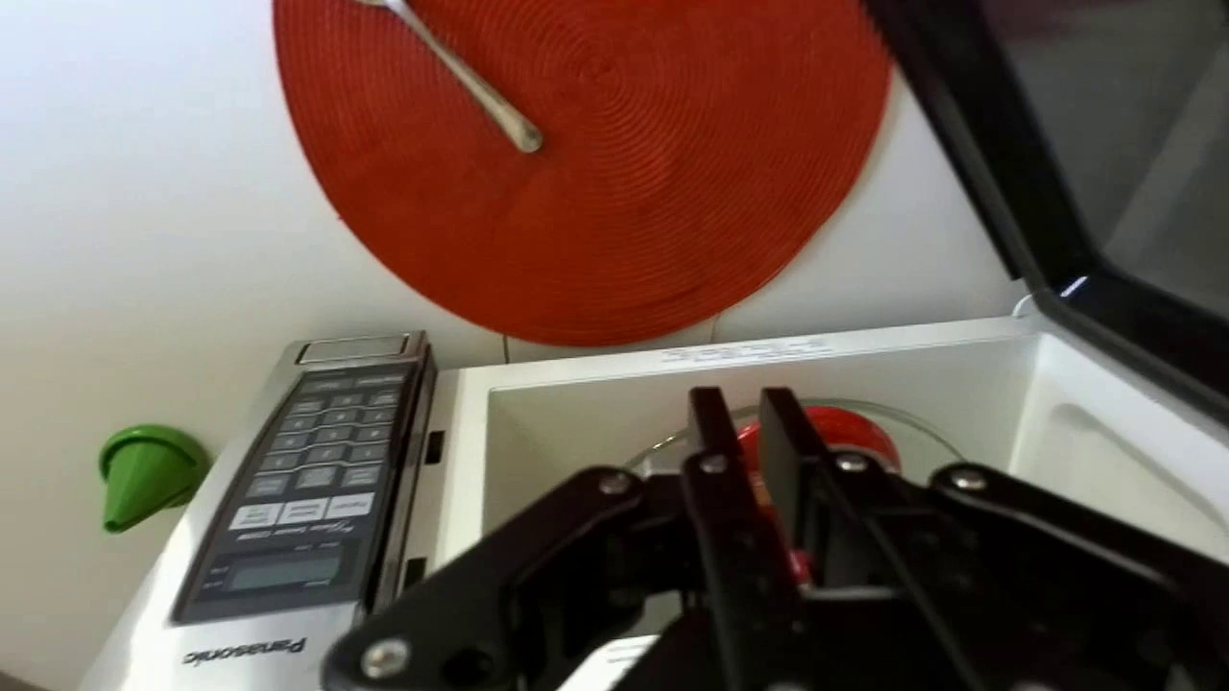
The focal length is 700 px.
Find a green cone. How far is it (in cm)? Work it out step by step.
Position in the image: (152, 475)
Endpoints: (128, 428), (164, 508)
Span in the image = sqrt((164 - 128)**2 + (508 - 428)**2) = 88 px
Actual span ~ 6.3 cm
Depth = focal length * actual span / span in the image = 700 * 6.3 / 88 = 50.1 cm
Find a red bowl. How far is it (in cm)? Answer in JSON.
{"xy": [855, 433], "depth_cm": 45.3}
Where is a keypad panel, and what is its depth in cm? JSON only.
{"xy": [322, 461], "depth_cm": 34.1}
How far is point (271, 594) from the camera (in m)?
0.266
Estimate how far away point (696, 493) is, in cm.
11.8
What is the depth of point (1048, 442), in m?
0.513
